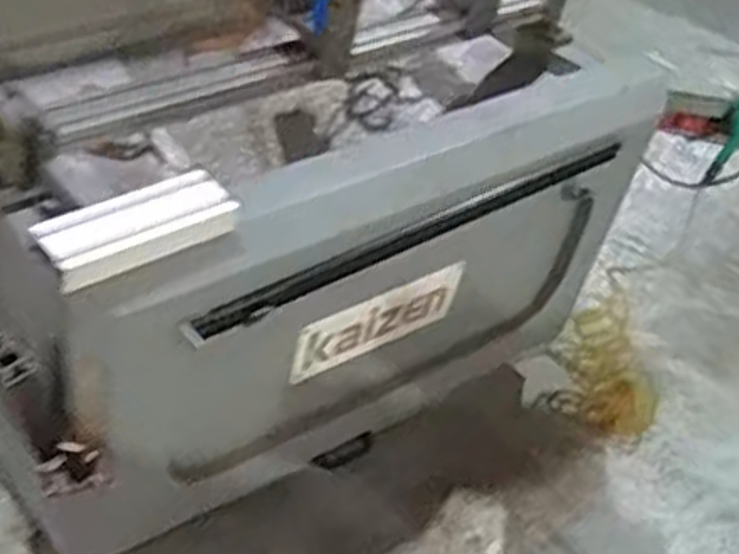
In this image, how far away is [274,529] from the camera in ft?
6.11

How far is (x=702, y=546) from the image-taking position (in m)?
2.08

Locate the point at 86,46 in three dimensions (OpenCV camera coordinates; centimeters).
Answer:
(-51.6, -42.2, 180.0)

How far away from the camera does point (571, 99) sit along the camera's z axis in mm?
1790

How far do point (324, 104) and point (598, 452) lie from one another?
0.91 m

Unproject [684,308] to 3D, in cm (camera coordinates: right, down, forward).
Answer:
(76.4, 8.1, 273.2)

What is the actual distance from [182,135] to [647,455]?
1167 millimetres

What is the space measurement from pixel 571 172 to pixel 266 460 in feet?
2.36

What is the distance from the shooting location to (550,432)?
221.2 centimetres

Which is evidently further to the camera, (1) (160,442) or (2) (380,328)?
(2) (380,328)

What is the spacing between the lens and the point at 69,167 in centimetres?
172.1

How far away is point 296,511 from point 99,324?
71.9 centimetres

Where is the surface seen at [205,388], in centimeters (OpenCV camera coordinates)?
(-24.6, 16.8, 149.9)

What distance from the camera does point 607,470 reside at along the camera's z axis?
2.17 meters

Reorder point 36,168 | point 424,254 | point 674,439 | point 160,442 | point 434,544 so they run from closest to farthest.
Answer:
point 36,168 < point 160,442 < point 424,254 < point 434,544 < point 674,439

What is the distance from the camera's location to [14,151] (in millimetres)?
1365

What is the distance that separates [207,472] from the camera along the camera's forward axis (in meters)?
1.67

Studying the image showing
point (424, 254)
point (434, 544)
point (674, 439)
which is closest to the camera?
point (424, 254)

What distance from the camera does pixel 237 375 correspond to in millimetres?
1533

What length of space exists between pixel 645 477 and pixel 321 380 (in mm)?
801

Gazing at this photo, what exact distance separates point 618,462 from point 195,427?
3.290ft

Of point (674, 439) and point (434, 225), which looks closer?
point (434, 225)

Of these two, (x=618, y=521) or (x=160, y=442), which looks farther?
(x=618, y=521)
